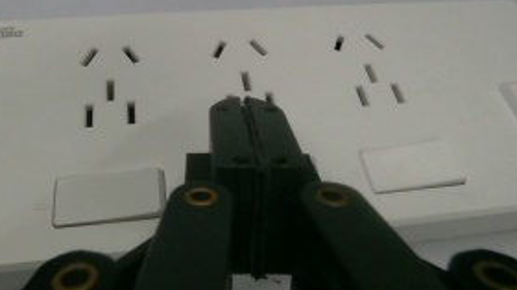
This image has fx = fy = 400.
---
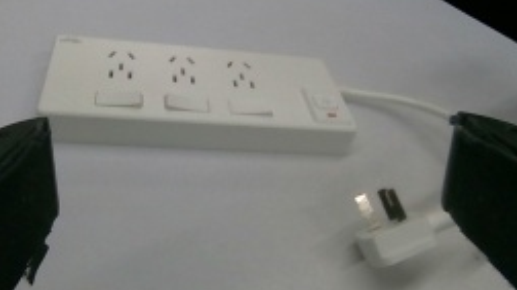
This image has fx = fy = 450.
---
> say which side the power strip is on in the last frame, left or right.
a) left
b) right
a
